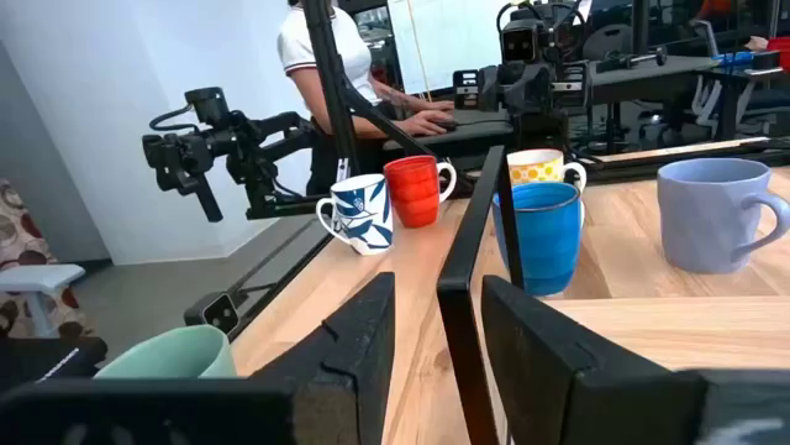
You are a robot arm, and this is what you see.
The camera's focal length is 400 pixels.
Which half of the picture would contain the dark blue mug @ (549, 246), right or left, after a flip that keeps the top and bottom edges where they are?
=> Left.
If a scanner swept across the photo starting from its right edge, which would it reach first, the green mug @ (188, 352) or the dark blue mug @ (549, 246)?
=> The dark blue mug.
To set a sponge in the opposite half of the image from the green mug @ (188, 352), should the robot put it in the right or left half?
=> Right.
